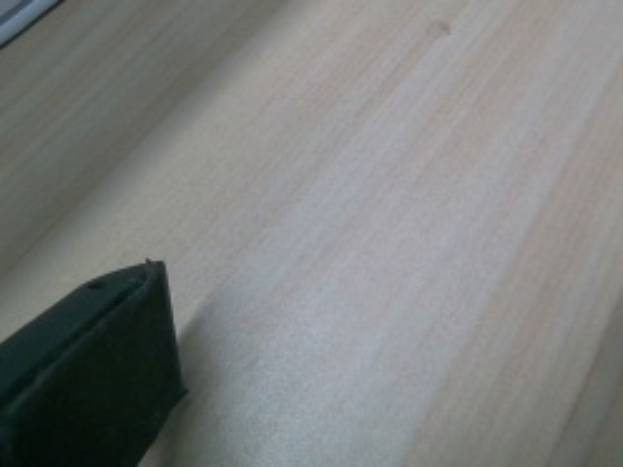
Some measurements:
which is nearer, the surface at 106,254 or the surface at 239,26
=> That's the surface at 106,254.
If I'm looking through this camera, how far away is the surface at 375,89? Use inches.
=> About 5 inches.
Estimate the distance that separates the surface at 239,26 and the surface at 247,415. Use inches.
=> roughly 4 inches
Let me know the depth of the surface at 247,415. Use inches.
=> It's 4 inches away.
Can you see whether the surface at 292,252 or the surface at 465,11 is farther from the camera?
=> I'd go with the surface at 465,11.
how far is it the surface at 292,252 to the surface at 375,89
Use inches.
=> It comes to 2 inches.
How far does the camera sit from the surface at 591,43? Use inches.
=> It's roughly 5 inches from the lens.
